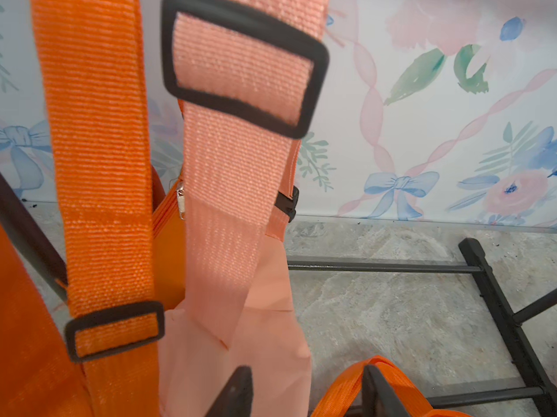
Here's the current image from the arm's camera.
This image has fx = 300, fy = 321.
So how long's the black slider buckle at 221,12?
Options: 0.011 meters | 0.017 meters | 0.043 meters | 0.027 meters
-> 0.043 meters
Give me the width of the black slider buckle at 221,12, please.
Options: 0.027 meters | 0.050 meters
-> 0.027 meters
